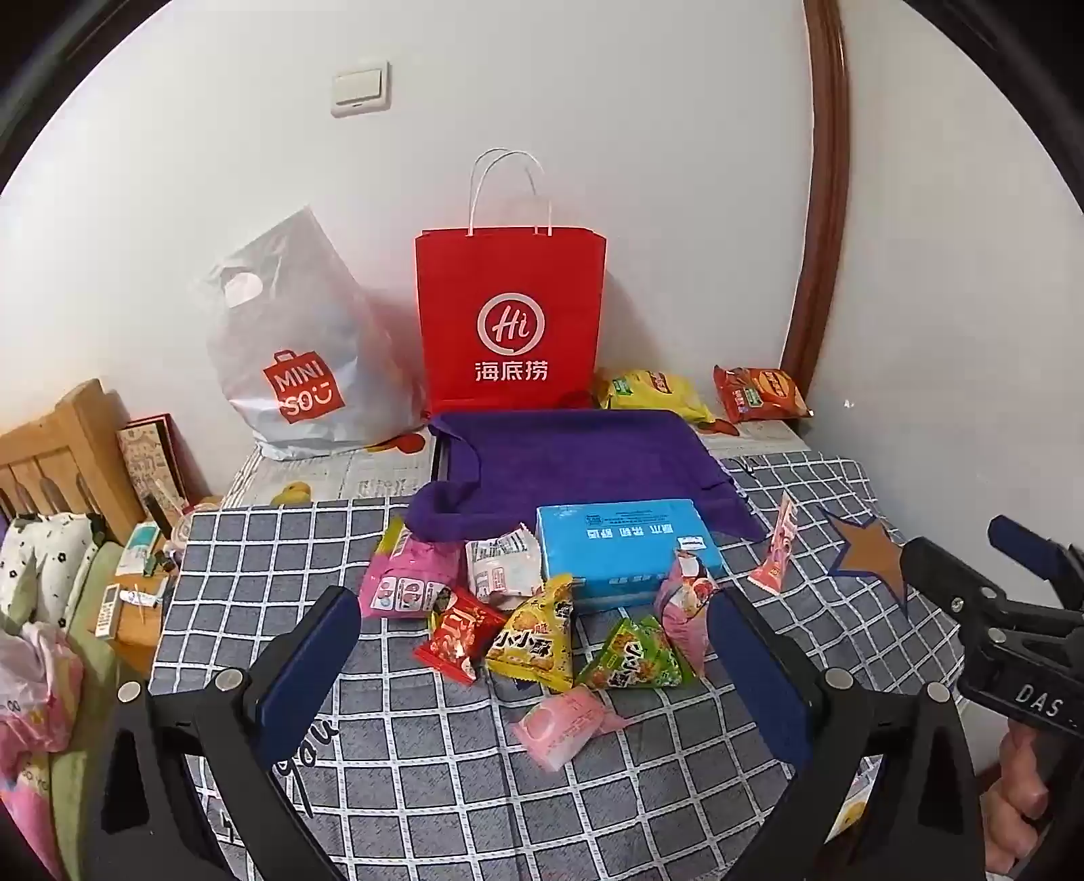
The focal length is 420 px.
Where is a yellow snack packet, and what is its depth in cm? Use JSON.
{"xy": [532, 646], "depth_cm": 27.4}
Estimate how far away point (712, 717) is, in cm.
26.0
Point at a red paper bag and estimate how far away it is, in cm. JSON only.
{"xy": [509, 301], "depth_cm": 47.9}
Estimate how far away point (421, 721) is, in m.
0.257
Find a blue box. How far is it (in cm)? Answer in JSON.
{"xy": [618, 549], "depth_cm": 33.7}
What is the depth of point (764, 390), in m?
0.653
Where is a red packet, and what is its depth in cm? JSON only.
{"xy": [769, 573], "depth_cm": 37.1}
